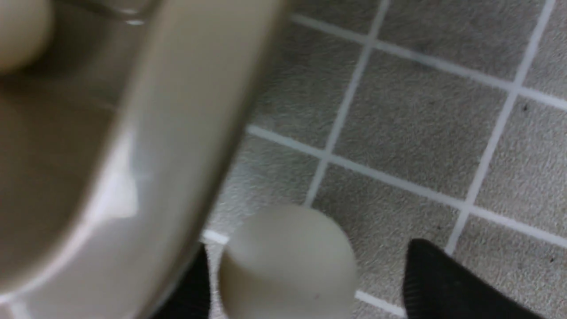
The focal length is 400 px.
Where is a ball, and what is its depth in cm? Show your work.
Position in the image: (288, 277)
Opposite edges: (220, 262), (355, 262)
Size in the image = 355 - 220 = 135 px
Physical size ≈ 3.7 cm
Depth = focal length × physical size / size in the image = 400 × 3.7 / 135 = 11.0 cm
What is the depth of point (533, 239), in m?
0.130
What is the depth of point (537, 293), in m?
0.130
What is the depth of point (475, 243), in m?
0.133
